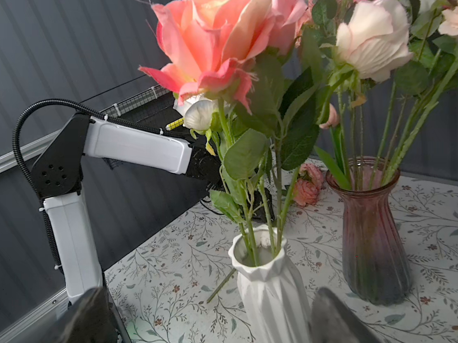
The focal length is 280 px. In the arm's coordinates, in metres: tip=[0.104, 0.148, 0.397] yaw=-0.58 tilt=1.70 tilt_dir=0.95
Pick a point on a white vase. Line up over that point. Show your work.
White vase: at (270, 284)
Going straight down, the gripper lands: below the image
Offset right in the image ≈ 0.015 m
Offset up in the image ≈ 0.170 m
Image right, in the arm's axes = (cos(yaw), sin(yaw)) = (cos(-0.58), sin(-0.58)) = (0.836, -0.548)
Image up, in the arm's axes = (-sin(yaw), cos(yaw)) = (0.548, 0.836)
Move = offset right · image right + offset up · image up = 0.015 · (0.836, -0.548) + 0.170 · (0.548, 0.836) = (0.106, 0.134) m
Target = tip + move = (0.104, 0.148) + (0.106, 0.134) = (0.210, 0.282) m
Length of the move = √(0.106² + 0.134²) = 0.171 m
Lined up before the move (within 0.02 m)? 0.171 ≥ 0.02, so no
